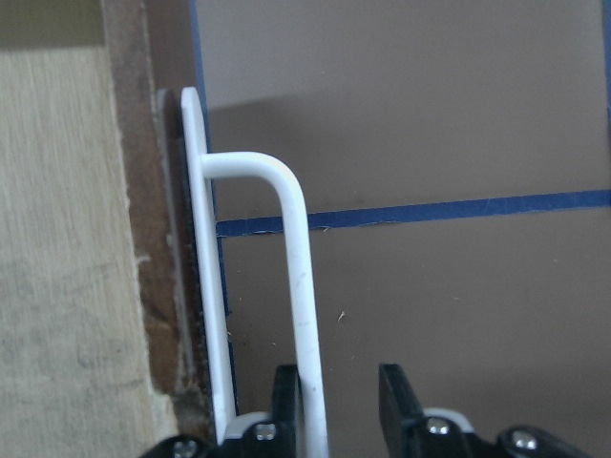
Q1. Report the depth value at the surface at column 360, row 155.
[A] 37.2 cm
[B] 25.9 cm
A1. B

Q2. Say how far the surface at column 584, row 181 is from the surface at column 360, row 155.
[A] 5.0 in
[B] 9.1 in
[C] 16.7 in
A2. A

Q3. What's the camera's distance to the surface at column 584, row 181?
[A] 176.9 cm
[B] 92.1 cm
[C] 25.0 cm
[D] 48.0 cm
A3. C

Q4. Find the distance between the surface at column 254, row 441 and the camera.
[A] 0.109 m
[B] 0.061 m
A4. A

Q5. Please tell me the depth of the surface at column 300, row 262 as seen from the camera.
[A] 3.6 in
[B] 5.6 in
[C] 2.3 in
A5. B

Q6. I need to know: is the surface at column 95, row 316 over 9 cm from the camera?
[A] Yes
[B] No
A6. A

